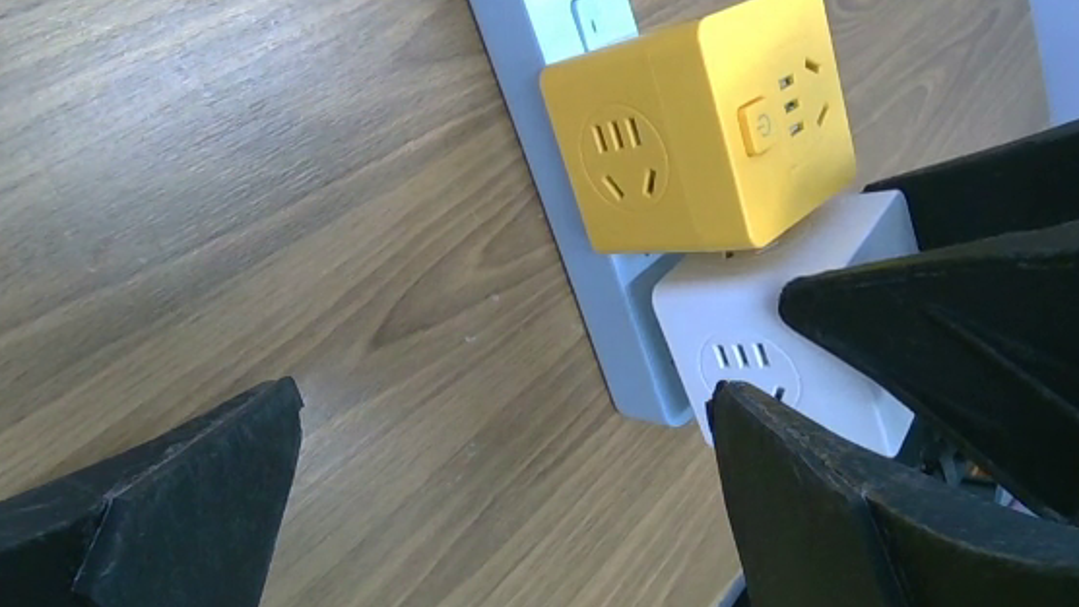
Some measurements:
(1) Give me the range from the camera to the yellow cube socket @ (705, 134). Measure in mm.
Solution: 186 millimeters.
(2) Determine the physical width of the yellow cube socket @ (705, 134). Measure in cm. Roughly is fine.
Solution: 8 centimeters.
